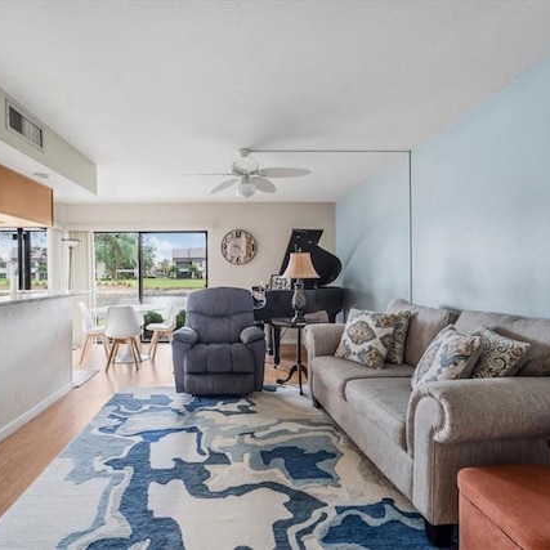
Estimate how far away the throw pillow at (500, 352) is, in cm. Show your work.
Edge pixels: (471, 376), (530, 344)
Actual span ≈ 34.6 cm
Span in the image = √((530 − 471)² + (376 − 344)²) = 67 px
Focal length ≈ 390 px
Depth = focal length × actual span / span in the image = 390 × 34.6 / 67 = 201.4 cm
